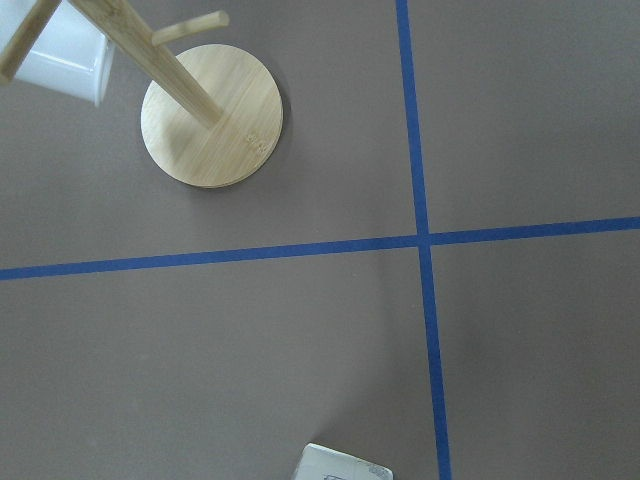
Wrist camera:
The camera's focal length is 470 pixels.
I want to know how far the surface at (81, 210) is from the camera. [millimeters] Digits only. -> 426
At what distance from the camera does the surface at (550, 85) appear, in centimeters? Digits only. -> 38.9
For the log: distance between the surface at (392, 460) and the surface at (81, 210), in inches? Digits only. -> 13.8
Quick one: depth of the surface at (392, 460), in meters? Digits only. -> 0.382
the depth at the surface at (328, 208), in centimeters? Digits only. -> 40.2
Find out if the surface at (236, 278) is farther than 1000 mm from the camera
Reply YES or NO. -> NO
